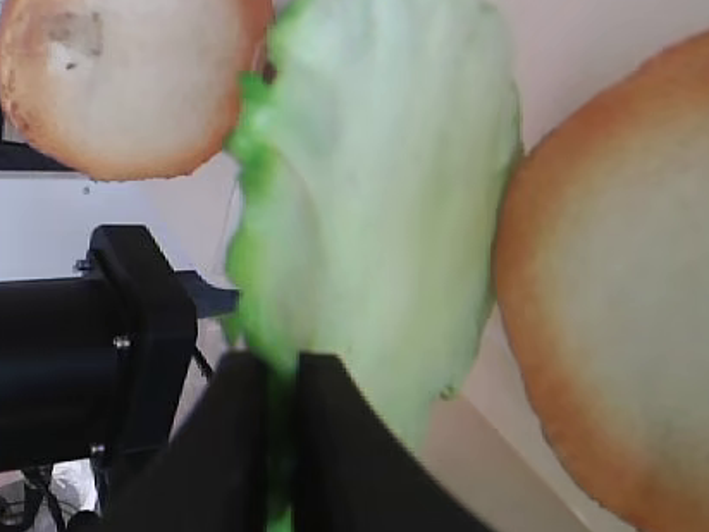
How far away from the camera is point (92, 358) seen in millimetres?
414

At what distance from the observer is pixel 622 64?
0.19 metres

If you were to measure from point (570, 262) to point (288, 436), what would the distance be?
8.8 centimetres

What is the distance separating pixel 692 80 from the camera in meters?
0.16

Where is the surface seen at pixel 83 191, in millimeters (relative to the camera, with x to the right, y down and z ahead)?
(-313, -85, 948)

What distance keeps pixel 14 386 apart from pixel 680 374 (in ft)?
1.07

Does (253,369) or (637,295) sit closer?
(253,369)

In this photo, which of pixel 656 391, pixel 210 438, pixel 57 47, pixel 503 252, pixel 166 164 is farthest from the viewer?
pixel 166 164

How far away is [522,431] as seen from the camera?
219 millimetres

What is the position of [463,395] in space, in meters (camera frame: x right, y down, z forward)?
(0.030, 0.035, 0.235)

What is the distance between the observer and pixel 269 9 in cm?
28.6

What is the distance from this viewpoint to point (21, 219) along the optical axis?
36.29 inches

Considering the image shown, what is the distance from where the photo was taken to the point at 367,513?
0.256ft

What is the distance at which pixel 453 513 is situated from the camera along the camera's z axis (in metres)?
0.08

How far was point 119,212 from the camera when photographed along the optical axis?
3.227 ft

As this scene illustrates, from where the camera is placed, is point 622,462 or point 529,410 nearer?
point 622,462

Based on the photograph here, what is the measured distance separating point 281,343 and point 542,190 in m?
0.09

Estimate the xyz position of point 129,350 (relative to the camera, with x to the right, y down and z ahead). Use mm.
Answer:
(-113, 43, 416)

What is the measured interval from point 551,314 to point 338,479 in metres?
0.11

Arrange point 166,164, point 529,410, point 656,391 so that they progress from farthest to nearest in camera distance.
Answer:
point 166,164 → point 529,410 → point 656,391

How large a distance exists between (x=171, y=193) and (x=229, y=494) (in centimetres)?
33.1

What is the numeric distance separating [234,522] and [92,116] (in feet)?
0.73
